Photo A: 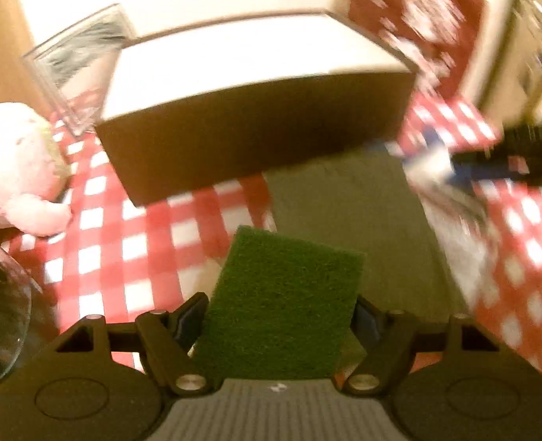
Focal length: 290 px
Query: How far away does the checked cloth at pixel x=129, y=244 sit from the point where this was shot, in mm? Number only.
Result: 279
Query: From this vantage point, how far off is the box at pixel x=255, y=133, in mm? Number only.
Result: 279
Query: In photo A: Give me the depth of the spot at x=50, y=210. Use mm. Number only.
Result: 266
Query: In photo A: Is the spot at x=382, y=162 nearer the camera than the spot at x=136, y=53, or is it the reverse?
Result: spot at x=382, y=162
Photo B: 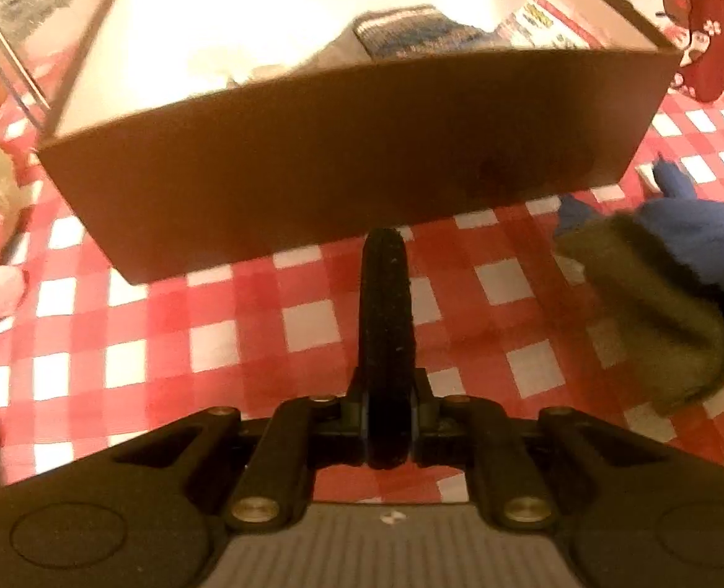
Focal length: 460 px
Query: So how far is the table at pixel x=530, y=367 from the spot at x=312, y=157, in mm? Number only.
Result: 154
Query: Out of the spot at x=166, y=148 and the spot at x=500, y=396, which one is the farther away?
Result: spot at x=500, y=396
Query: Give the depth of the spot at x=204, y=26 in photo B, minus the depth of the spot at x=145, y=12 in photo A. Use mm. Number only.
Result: -80
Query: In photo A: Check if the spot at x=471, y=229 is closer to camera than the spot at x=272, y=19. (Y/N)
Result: Y.
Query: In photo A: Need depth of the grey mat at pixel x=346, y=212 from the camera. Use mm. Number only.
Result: 245
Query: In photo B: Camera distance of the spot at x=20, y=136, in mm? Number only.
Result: 342
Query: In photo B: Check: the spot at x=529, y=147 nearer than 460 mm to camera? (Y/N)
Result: Y.
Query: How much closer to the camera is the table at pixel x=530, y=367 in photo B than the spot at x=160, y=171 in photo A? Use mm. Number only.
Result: 46
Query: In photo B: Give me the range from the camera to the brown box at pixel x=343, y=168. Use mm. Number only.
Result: 221
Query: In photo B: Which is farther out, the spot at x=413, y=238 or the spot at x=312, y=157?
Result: spot at x=413, y=238
